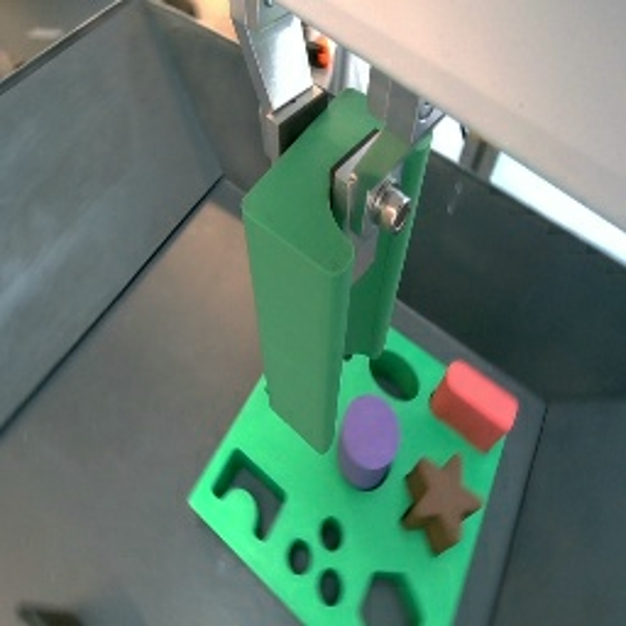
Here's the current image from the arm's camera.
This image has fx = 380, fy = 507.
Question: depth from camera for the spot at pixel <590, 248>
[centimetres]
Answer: 35.0 centimetres, roughly.

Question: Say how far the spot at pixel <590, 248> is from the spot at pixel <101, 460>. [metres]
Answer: Straight line: 0.514 metres.

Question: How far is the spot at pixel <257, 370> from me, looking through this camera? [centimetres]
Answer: Roughly 45.5 centimetres from the viewpoint.

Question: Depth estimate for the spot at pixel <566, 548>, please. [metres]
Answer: The spot at pixel <566, 548> sits about 0.346 metres away.

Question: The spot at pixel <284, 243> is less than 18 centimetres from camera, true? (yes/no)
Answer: yes

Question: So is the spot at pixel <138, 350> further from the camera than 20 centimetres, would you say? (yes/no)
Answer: yes

